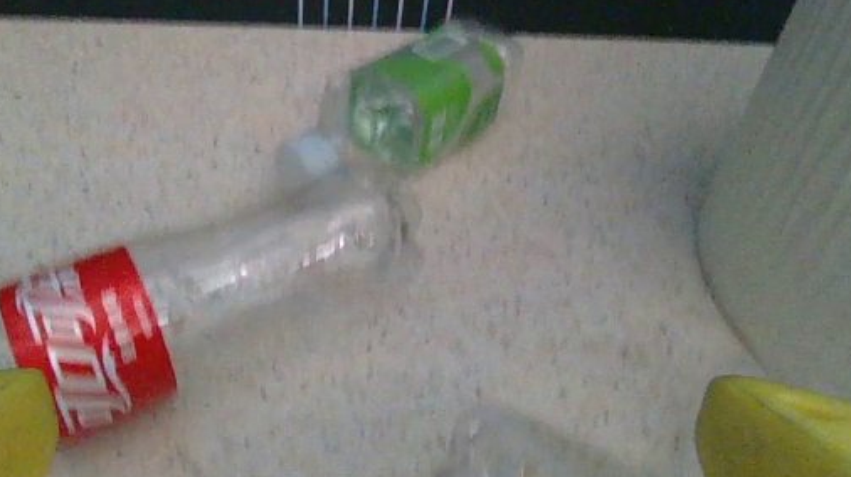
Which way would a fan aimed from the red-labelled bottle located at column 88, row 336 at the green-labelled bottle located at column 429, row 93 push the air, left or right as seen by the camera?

right

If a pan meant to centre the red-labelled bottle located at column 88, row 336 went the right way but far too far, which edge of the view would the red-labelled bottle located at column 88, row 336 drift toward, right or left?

right

